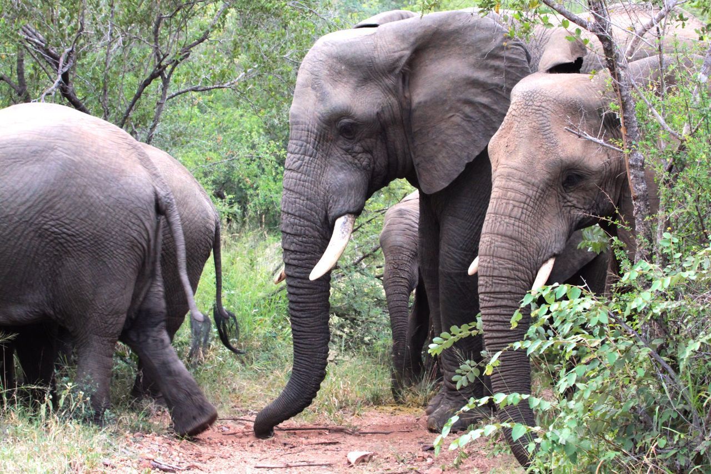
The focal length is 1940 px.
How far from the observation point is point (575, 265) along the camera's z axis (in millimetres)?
13070

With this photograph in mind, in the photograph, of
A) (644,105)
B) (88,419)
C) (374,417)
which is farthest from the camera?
(374,417)

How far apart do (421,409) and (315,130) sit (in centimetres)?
372

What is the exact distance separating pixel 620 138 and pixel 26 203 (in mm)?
3205

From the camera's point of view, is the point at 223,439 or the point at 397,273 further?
the point at 397,273

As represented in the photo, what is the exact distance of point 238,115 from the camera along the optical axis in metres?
26.4

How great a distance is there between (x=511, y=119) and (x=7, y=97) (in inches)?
306

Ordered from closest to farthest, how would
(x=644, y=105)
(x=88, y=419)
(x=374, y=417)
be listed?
(x=644, y=105) → (x=88, y=419) → (x=374, y=417)

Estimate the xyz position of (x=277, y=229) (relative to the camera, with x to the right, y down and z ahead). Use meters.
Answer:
(-0.99, -0.09, 24.66)

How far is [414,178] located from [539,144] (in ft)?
9.56

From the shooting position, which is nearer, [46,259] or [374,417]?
[46,259]

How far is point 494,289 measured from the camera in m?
9.30

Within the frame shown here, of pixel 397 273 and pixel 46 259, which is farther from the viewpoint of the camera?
pixel 397 273

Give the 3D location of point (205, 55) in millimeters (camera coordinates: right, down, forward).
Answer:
(-1470, -1777, 18984)

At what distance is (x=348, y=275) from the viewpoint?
1727cm

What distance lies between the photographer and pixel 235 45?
17.8 meters

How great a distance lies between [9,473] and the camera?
8.02 metres

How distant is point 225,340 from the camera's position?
44.0ft

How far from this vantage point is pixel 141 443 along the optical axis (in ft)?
33.5

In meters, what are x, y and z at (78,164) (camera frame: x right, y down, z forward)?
(-1.52, -0.40, 10.62)

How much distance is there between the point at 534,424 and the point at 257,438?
3.08m

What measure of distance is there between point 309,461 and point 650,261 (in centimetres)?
303

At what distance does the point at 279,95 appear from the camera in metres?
18.5
